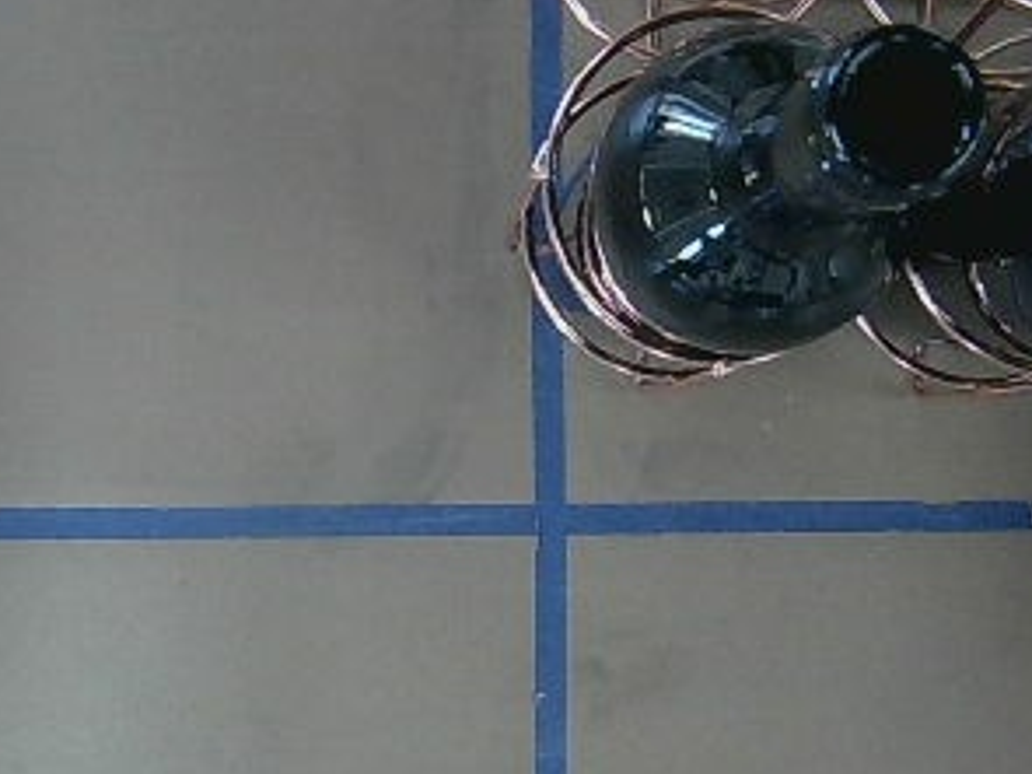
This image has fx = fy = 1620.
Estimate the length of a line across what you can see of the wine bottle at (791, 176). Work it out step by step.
Actual size ≈ 6.4 cm
Edge pixels: (652, 69), (890, 253)
Apparent size = √((890 − 652)² + (253 − 69)²) = 301 px
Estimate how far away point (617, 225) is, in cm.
34.9
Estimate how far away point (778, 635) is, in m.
0.512
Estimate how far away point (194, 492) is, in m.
0.504
